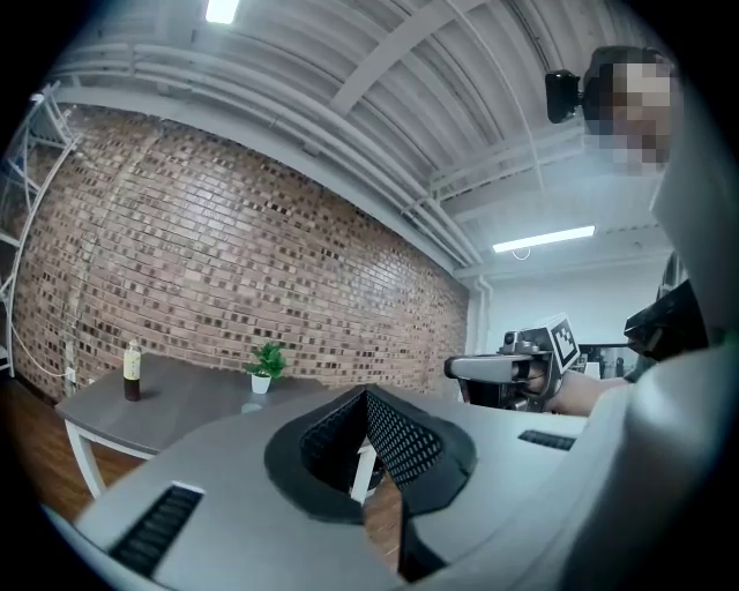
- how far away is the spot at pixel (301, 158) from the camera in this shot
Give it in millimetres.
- 1257 millimetres
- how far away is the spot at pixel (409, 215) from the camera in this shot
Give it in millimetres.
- 1794 millimetres
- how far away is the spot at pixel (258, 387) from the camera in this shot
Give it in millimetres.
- 762 millimetres
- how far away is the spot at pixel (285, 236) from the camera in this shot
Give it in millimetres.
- 1193 millimetres
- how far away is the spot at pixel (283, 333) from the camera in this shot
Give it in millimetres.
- 1151 millimetres
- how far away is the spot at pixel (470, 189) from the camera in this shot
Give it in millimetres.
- 1718 millimetres
